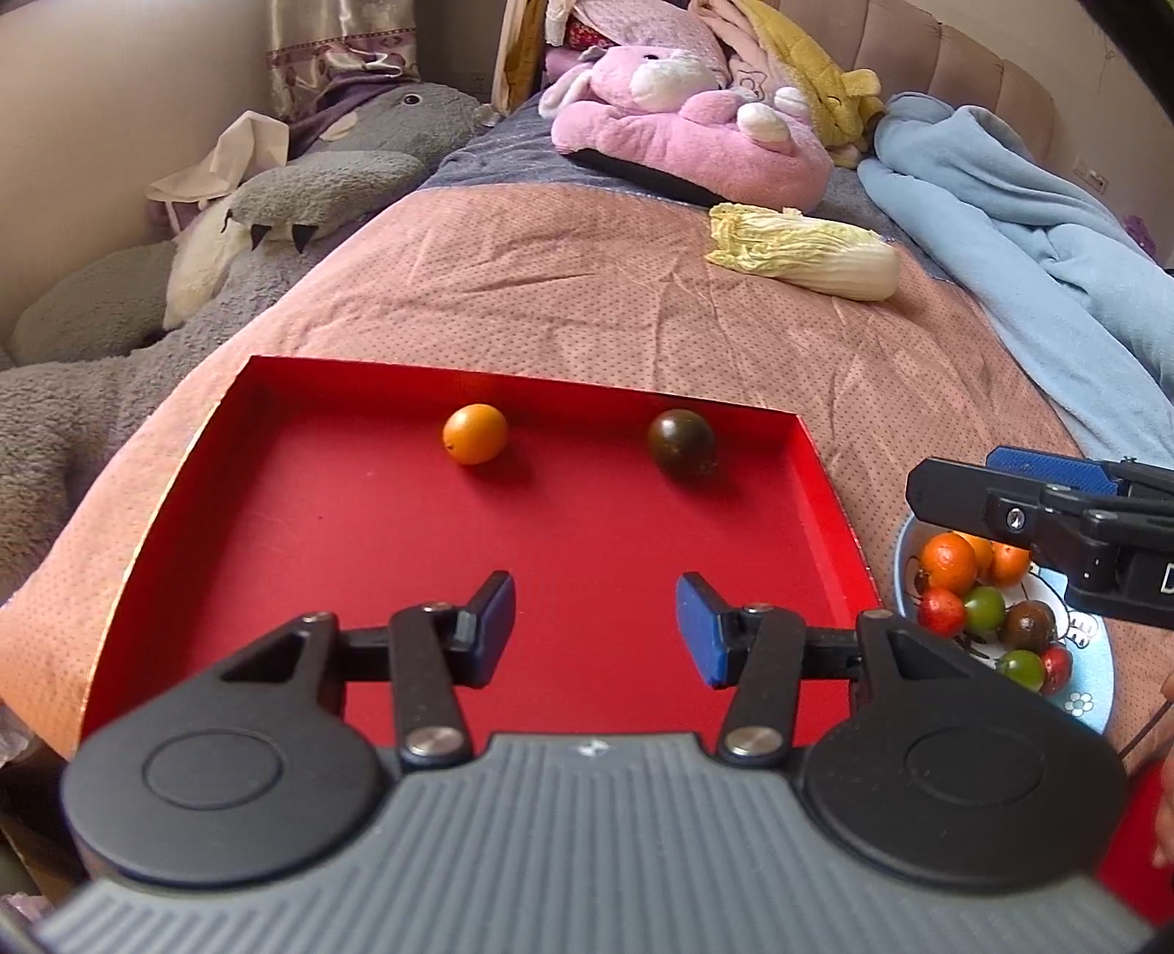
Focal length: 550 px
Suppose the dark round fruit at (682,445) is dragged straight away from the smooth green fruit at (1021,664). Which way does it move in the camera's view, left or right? Left
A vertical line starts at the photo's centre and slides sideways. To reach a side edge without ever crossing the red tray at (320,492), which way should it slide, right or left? Right
